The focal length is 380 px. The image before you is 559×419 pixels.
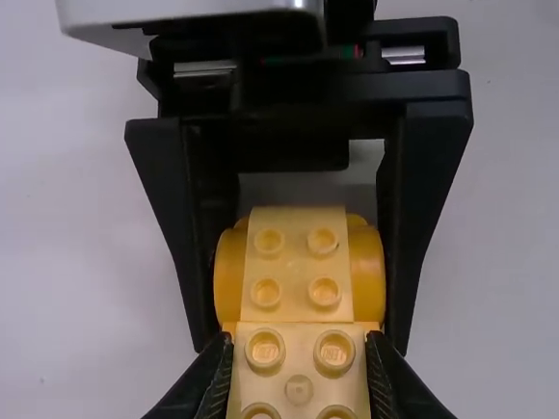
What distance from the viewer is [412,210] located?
0.104m

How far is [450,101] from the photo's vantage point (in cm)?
9.6

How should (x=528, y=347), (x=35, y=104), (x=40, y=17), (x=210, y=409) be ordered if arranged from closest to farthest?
1. (x=210, y=409)
2. (x=528, y=347)
3. (x=35, y=104)
4. (x=40, y=17)

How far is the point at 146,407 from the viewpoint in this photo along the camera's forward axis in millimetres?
131

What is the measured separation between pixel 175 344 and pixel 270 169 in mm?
81

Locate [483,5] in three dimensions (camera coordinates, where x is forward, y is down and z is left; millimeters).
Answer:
(261, -144, -144)

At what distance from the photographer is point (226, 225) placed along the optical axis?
0.141 meters

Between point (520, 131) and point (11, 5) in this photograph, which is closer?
point (520, 131)

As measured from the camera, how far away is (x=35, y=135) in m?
0.209

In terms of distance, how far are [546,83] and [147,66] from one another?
0.221 m

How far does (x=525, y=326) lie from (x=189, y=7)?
155 millimetres

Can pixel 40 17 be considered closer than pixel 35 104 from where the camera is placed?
No

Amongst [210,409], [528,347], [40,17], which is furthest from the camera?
[40,17]

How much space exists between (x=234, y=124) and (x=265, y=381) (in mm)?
73

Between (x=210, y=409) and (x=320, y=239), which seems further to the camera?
(x=320, y=239)

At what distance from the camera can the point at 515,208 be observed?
16.8 cm

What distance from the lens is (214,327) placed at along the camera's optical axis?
126 millimetres

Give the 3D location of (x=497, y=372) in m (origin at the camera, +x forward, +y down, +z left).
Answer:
(0.131, 0.059, -0.079)

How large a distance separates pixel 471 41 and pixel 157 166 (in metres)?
0.226

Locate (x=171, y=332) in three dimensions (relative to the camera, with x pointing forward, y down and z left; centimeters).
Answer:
(14.5, 4.8, 4.2)

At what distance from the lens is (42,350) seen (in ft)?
0.473

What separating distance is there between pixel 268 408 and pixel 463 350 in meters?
0.090

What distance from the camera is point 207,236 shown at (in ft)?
0.401
